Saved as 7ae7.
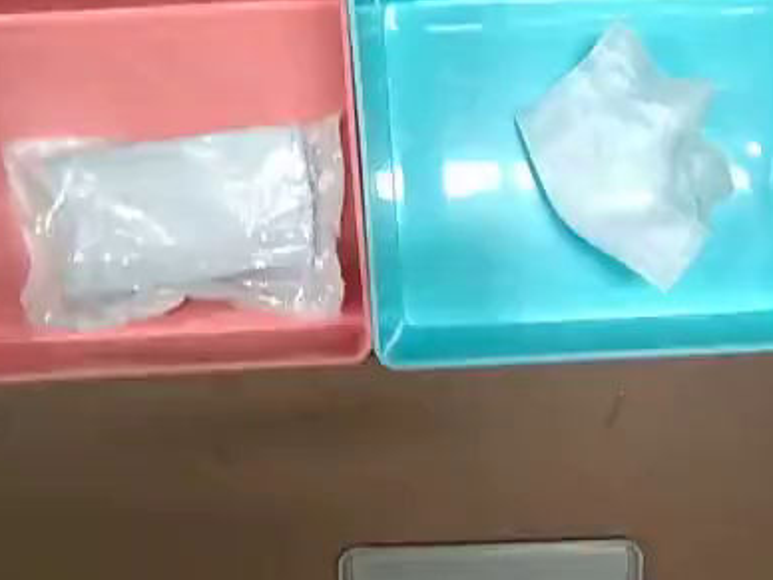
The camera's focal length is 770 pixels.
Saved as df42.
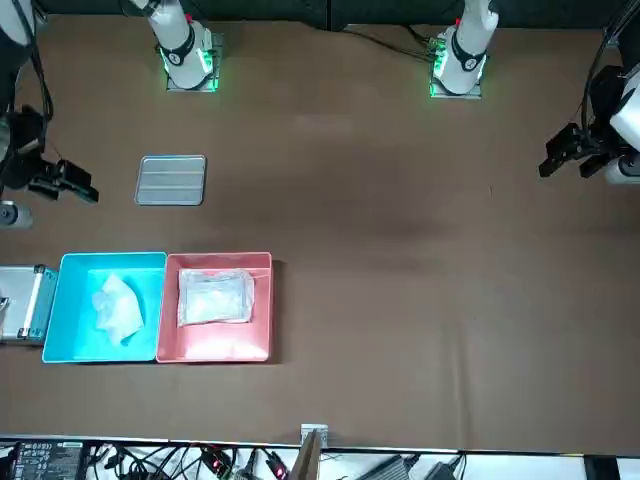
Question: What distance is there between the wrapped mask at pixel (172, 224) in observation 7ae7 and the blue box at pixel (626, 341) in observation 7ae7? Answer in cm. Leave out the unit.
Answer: 32

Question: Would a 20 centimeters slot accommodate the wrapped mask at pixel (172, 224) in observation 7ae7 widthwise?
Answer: Yes

